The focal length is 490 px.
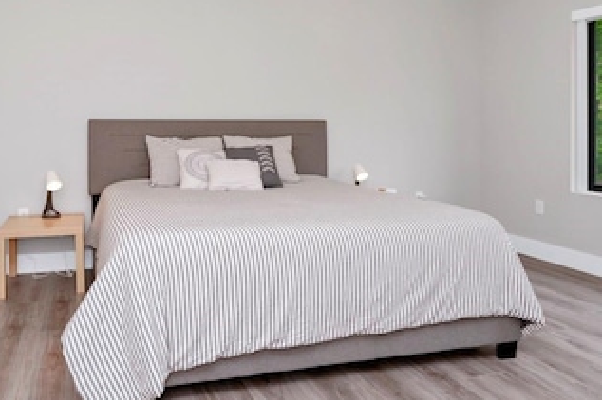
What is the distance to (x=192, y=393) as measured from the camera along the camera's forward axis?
2081 millimetres

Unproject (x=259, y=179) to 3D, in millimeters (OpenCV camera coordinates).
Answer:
(-302, -153, 3293)

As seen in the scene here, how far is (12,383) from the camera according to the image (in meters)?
1.95

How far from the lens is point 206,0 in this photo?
3.61m

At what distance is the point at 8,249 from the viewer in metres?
3.08

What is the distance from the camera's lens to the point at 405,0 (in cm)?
446

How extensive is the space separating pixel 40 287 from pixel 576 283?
3671 mm

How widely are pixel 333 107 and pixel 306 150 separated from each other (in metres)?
0.47

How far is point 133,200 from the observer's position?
2.67 metres

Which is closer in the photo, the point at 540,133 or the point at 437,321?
the point at 437,321

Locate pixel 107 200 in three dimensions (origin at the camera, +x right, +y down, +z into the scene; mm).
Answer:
(-1213, 4, 2888)

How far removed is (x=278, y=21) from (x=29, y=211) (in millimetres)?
2476

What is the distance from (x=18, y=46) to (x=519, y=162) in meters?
4.22

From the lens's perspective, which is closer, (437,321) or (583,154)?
(437,321)

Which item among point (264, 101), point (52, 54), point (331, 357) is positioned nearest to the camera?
point (331, 357)

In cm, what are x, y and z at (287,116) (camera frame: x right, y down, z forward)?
(-14, -72, 410)

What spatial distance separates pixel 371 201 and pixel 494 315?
724mm

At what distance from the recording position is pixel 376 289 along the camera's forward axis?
89.3 inches

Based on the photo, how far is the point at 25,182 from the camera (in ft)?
10.5

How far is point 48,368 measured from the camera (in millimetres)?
2102

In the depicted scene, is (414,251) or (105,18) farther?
(105,18)

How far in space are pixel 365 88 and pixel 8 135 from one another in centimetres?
298

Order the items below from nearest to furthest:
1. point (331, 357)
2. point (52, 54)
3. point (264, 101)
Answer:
point (331, 357)
point (52, 54)
point (264, 101)
